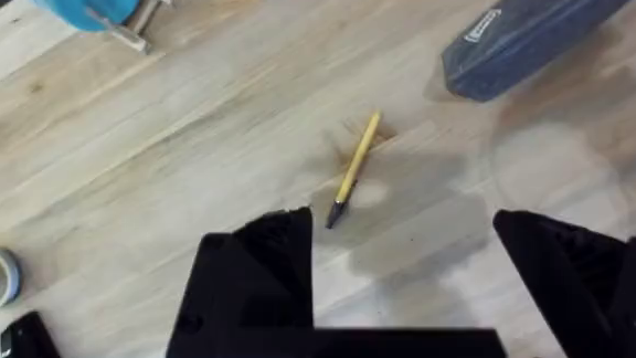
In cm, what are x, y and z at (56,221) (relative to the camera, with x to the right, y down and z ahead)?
(-33.8, 5.5, 51.5)

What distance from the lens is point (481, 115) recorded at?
17.85 inches

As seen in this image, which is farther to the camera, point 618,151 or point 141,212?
point 141,212

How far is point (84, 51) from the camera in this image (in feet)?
1.703

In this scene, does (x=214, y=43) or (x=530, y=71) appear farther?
(x=214, y=43)

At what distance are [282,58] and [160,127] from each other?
0.174m

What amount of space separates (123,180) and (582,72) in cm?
54.9

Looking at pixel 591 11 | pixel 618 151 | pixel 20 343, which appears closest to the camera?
pixel 591 11

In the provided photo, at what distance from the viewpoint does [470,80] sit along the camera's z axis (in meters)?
0.402

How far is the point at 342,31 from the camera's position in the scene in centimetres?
47.8

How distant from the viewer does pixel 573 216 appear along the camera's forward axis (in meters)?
0.437

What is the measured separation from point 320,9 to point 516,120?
0.258 m

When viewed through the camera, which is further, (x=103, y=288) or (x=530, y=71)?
(x=103, y=288)

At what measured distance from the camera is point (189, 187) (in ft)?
1.620

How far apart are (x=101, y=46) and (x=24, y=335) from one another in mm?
373

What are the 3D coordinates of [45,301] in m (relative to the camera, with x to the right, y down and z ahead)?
(-0.353, 0.158, 0.513)

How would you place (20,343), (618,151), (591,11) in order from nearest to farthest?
(591,11) < (618,151) < (20,343)

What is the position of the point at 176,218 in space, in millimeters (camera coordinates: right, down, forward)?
(-176, 49, 494)

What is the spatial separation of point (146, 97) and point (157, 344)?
30.7cm

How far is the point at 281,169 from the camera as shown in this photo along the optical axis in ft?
1.575

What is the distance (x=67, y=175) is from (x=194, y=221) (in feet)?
0.598

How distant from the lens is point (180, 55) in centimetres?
50.2

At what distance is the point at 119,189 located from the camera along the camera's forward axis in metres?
0.505
